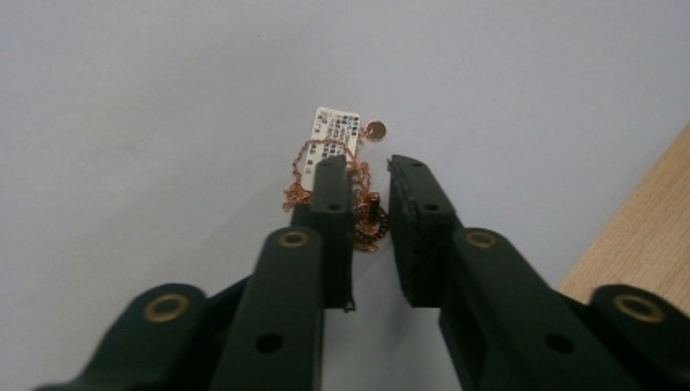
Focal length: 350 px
1. Would you say the white tag near column 336, row 131 lies more than 26 cm from where the camera is? Yes or no?
no
2. Estimate how far from the lens the spot at column 228, row 83 is. Answer in cm. Number only.
12.3
3. What's the depth of the spot at column 420, row 272 in this frame in cm? Number only.
8.1
4. the camera and the spot at column 521, row 163 less than 20 cm apart? Yes or no?
yes
5. Report the depth value at the spot at column 445, row 183. Answer in cm. Number only.
11.7
6. Is the gap between the camera and the spot at column 160, row 150 smaller than 30 cm? Yes or no?
yes
7. What's the spatial distance between the spot at column 420, row 272 and the white tag near column 336, row 131 in cm? Number only.
5.8
8. depth from camera for the spot at column 607, row 276
Answer in cm. Number only.
12.9
